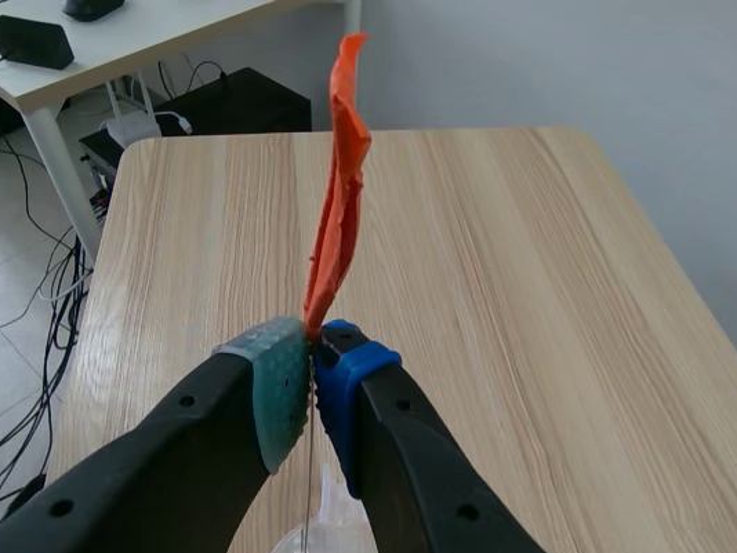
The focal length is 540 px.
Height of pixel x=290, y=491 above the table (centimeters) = 0.0
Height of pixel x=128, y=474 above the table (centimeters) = 33.3
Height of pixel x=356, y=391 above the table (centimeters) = 31.5
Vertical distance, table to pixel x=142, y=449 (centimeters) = 33.0
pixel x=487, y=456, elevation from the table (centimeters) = 0.0
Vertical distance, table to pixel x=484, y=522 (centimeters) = 33.7
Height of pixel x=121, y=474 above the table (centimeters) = 33.3
